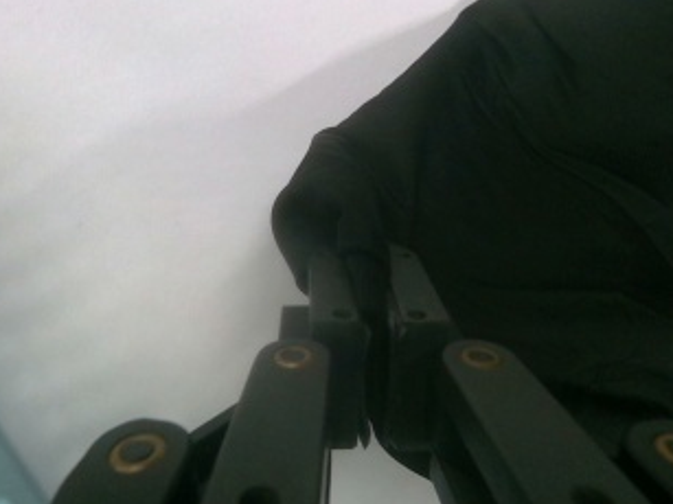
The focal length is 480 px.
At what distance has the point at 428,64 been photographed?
0.550ft

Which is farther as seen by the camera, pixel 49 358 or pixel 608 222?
pixel 608 222

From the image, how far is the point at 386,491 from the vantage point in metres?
0.17

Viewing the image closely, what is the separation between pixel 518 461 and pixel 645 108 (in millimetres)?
169

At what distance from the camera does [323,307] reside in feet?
0.28

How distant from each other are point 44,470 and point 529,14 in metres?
0.23

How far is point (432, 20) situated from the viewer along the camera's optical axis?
6.78 inches

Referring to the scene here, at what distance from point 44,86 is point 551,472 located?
168 millimetres

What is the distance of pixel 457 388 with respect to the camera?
66 mm

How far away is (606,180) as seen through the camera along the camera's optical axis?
176 millimetres

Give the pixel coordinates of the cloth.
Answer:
[332,209]

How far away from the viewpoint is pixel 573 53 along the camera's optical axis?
6.77 inches

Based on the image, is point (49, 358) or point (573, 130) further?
point (573, 130)

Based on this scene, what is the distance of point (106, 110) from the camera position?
0.15 metres

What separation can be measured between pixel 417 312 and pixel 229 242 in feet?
0.30

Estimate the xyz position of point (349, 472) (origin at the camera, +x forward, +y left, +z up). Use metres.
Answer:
(0.170, -0.005, -0.079)

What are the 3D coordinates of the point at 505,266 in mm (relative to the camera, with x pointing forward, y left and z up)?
(168, -58, -5)
